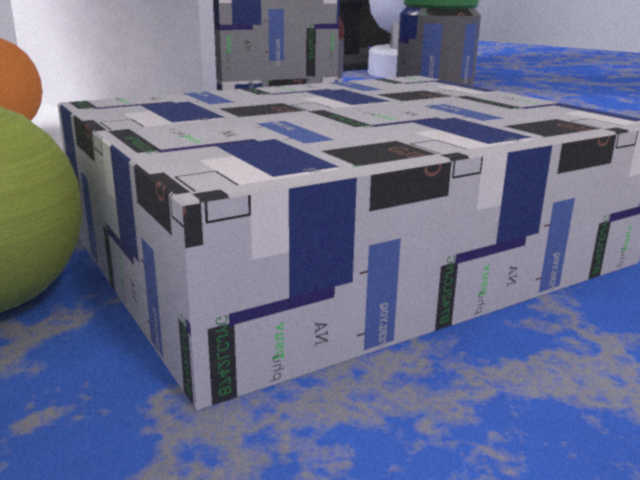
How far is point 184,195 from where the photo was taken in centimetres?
15.5

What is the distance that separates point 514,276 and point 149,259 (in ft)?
0.42

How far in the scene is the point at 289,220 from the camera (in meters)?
0.17

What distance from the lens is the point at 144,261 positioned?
19.1cm

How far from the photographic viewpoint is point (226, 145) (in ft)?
0.66

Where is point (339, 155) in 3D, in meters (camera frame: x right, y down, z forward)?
(0.006, -0.026, 0.193)

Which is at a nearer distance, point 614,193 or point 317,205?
point 317,205

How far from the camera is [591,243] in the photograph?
0.25 meters

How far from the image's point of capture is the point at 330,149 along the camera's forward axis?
200 mm

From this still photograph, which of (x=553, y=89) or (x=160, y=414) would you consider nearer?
(x=160, y=414)

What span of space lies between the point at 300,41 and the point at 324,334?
10.64 inches

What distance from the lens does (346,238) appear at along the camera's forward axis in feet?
0.59

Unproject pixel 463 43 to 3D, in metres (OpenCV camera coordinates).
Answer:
(0.105, -0.144, 0.464)

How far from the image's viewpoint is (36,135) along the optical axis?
0.680 ft

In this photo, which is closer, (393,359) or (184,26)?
(393,359)

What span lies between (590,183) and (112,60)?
341 millimetres

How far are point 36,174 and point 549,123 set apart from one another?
18.5cm
